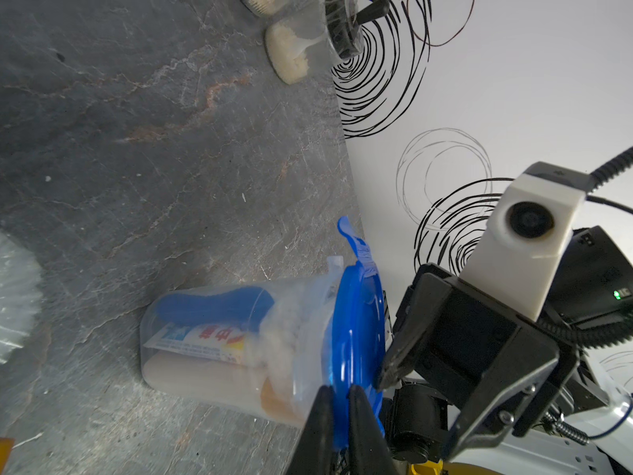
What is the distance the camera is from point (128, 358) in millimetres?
179

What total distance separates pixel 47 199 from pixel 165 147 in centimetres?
8.0

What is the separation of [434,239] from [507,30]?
0.378 metres

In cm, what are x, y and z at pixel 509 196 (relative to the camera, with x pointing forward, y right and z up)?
(13.2, 10.2, 2.0)

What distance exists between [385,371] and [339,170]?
1.395ft

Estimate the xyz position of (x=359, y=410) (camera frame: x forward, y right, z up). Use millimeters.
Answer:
(75, 13, -46)

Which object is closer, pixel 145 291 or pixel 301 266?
pixel 145 291

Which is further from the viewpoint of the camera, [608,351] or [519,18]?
[608,351]

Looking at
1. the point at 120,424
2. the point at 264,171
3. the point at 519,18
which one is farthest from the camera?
the point at 519,18

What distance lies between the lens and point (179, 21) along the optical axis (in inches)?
9.33

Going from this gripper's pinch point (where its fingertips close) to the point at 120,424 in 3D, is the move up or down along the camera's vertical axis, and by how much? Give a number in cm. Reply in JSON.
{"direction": "down", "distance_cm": 5.5}

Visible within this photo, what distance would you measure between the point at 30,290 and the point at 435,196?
59.0 centimetres

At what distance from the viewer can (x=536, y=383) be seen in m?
0.128

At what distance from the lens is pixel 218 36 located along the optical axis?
0.275 meters

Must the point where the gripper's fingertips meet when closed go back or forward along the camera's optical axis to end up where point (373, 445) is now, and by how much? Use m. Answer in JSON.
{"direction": "back", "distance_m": 0.033}

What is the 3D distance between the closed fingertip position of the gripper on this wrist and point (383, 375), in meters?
0.039

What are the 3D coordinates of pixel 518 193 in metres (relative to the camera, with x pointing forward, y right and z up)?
(0.128, 0.104, 0.021)

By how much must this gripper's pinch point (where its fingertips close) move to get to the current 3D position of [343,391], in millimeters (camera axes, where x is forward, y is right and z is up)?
(0, 2, 0)

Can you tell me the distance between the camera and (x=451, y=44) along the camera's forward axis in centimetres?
47.5

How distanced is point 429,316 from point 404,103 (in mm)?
507

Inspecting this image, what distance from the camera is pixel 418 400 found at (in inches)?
14.52

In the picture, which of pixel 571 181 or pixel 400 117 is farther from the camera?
pixel 400 117

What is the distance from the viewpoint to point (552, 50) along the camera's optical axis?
414mm

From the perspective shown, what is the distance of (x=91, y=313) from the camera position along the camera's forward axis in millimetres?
165

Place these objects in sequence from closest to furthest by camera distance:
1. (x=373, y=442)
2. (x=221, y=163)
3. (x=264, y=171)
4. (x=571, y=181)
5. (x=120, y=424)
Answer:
1. (x=373, y=442)
2. (x=571, y=181)
3. (x=120, y=424)
4. (x=221, y=163)
5. (x=264, y=171)

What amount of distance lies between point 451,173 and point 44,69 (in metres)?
0.574

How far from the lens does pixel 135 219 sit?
191 mm
